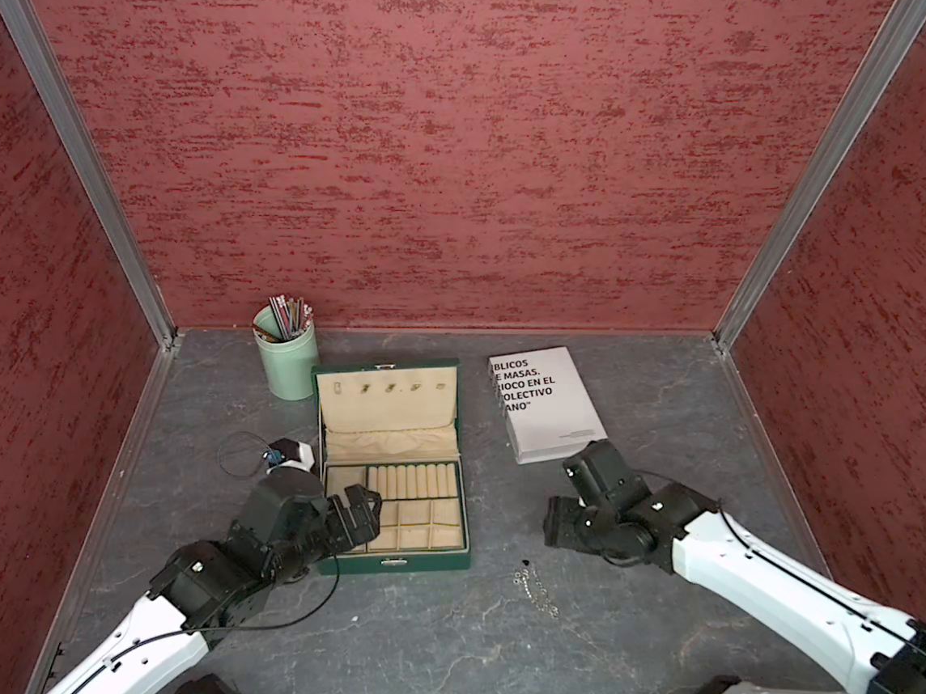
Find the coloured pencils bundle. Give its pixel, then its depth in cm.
(291, 316), 106.1 cm
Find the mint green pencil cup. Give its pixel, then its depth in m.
(290, 365), 1.035 m
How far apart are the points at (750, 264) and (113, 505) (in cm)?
125.8
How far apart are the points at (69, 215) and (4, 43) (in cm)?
24.1
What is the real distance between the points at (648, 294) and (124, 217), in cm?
101.7
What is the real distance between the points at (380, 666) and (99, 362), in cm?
69.9
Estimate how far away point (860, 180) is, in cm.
90.0
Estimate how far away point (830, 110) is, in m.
0.909
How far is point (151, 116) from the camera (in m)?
0.917
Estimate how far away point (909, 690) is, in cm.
40.2
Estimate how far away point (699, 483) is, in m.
1.010
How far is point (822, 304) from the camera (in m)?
0.985
